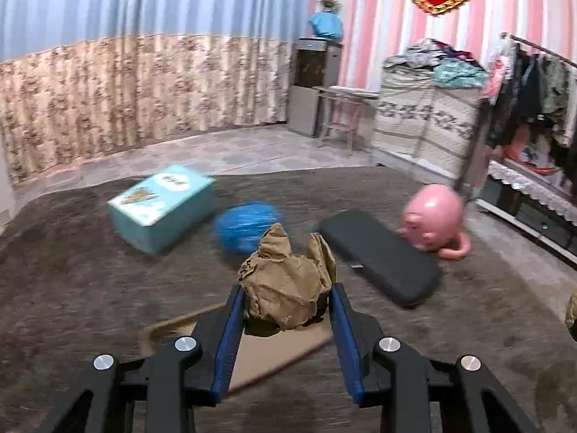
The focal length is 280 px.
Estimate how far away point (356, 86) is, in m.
2.492
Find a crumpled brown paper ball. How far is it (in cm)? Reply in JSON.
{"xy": [287, 284], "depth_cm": 11.1}
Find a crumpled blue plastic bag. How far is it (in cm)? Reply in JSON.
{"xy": [247, 226], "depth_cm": 27.1}
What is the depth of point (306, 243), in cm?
32.3
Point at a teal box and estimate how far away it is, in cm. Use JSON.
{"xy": [163, 208], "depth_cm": 26.7}
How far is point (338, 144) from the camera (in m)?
2.576
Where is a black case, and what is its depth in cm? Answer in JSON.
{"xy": [381, 260], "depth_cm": 28.9}
